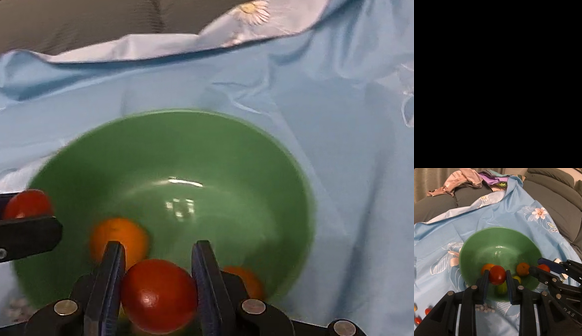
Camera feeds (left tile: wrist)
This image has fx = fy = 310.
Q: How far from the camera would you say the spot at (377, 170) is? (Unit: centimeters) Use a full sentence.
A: From the viewpoint of this photo, the spot at (377, 170) is 30.4 centimeters away.
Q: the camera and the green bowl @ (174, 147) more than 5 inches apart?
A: Yes
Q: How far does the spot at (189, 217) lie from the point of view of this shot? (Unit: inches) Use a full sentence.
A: Seen from the camera, the spot at (189, 217) lies at a depth of 10.7 inches.
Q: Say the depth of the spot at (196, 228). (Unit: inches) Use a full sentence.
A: From the viewpoint of this photo, the spot at (196, 228) is 10.4 inches away.
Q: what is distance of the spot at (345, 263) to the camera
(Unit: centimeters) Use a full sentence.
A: The spot at (345, 263) sits 22.9 centimeters from the camera.
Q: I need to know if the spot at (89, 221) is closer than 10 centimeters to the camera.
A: No
